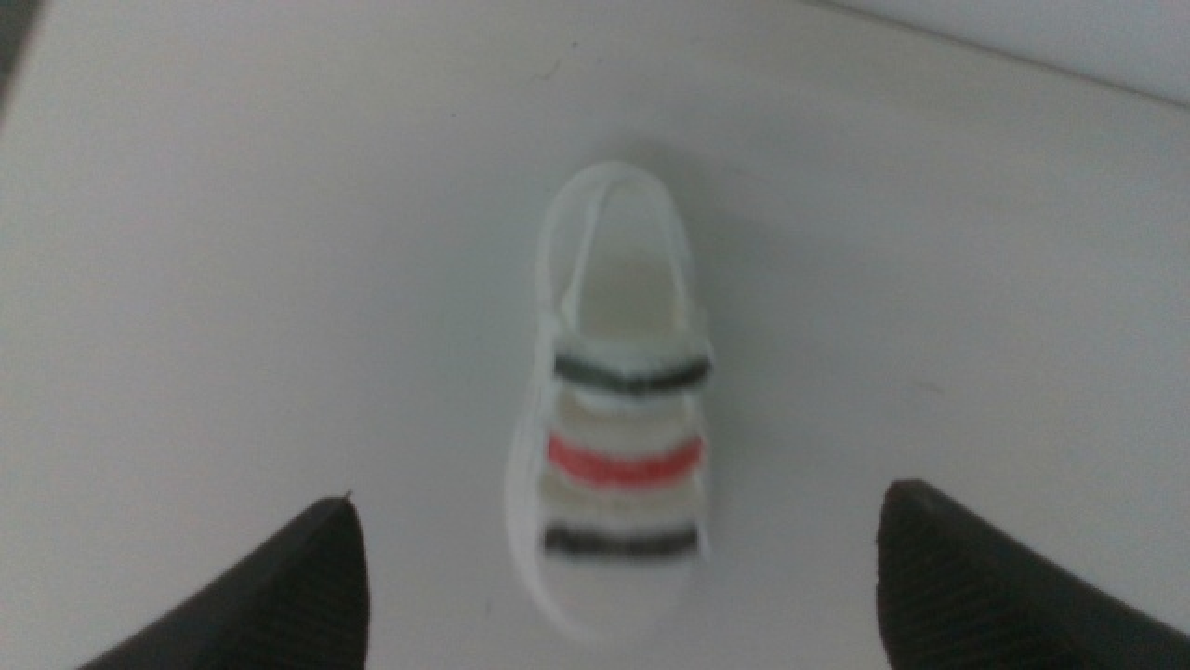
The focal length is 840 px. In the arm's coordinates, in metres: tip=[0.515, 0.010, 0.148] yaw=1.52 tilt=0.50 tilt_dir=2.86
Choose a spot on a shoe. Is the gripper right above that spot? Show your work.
Shoe: at (605, 482)
Spot straight below the gripper: (563, 484)
Error right in the picture: about 0.012 m
Error up in the picture: about 0.000 m
Picture right, in the arm's axes = (cos(yaw), sin(yaw)) = (cos(1.52), sin(1.52)) = (0.051, 0.999)
Picture up, in the arm's axes = (-sin(yaw), cos(yaw)) = (-0.999, 0.051)
Move = error right * picture right + error up * picture up = 0.012 * (0.051, 0.999) + 0.000 * (-0.999, 0.051) = (0.001, 0.012) m
Target = tip + move = (0.515, 0.010) + (0.001, 0.012) = (0.516, 0.022) m
Length of the move = sqrt(0.001^2 + 0.012^2) = 0.012 m
Lined up (within 0.02 m)? 0.012 < 0.02, so yes
